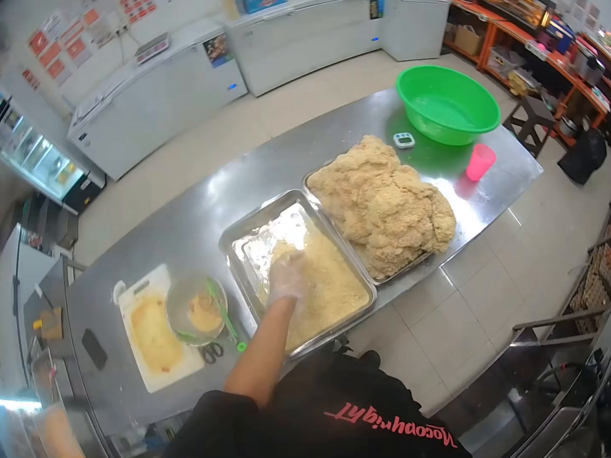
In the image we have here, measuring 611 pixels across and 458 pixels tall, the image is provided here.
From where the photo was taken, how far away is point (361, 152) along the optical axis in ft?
2.025

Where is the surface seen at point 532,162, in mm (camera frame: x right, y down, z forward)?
(886, -282, 695)

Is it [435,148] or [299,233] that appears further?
[435,148]

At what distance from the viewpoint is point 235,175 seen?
2.846 feet

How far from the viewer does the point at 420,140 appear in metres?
0.807

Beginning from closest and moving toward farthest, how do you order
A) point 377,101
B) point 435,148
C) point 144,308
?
point 144,308 → point 435,148 → point 377,101

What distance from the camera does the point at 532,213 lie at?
157.7 centimetres

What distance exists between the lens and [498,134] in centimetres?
72.9

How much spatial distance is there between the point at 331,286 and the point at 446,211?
34.0cm

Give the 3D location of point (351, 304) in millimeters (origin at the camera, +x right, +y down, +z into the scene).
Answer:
(110, 181, 599)

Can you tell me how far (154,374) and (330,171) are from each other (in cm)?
77.3

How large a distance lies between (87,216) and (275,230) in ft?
8.583

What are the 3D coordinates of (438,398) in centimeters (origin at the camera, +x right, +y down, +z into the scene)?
(73.3, 93.2, 106.5)

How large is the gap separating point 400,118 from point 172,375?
3.725 ft

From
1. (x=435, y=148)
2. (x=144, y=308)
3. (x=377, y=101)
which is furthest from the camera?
(x=377, y=101)

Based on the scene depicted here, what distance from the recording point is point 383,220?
1.788ft

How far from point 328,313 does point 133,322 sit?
61.9 cm

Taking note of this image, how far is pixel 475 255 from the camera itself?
1.393 meters

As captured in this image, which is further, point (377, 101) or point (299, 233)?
point (377, 101)

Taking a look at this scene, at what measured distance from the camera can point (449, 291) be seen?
1.337m

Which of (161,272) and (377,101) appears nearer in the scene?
(161,272)

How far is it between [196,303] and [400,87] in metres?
0.947

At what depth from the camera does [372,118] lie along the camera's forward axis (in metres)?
0.868
